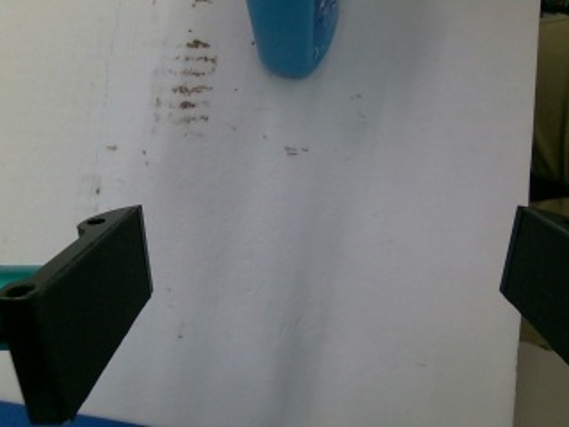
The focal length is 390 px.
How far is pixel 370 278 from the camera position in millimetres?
252

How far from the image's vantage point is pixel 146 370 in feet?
0.83

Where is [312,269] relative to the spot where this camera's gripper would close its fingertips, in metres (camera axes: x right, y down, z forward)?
(0.006, 0.031, 0.142)

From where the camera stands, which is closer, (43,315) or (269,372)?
(43,315)

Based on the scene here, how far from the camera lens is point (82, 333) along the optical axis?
2.91 inches

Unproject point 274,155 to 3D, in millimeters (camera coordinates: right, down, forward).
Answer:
(-6, -39, 262)

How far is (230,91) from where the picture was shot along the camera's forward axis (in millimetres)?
268

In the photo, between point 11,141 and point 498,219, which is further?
point 11,141

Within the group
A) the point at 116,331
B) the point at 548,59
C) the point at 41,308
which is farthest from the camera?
the point at 548,59

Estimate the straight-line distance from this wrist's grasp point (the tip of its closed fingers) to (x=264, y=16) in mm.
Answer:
144

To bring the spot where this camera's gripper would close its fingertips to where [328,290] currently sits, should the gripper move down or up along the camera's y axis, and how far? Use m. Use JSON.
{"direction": "down", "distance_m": 0.044}

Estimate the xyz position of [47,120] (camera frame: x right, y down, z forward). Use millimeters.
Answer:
(-168, -66, 273)

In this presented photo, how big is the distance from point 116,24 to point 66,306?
0.887ft

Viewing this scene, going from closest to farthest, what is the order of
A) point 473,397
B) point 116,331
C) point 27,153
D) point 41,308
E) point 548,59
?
1. point 41,308
2. point 116,331
3. point 473,397
4. point 27,153
5. point 548,59

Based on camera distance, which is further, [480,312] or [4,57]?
[4,57]

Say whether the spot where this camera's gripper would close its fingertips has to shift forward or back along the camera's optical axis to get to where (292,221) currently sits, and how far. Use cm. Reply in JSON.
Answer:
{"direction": "forward", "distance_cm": 14.6}

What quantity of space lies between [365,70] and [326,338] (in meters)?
0.18

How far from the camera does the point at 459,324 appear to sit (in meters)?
0.25

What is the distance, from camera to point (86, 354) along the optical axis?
0.244ft

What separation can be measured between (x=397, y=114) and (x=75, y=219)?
9.13 inches

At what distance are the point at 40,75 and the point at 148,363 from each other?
0.712 ft

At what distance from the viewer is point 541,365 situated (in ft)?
2.33

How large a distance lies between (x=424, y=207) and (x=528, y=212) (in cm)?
16.9

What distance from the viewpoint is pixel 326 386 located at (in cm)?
24.7

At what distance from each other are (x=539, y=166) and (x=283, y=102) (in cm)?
33.6

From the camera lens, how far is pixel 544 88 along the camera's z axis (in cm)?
38.5

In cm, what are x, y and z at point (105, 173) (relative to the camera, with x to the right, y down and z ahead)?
(-12.3, -2.8, 26.7)
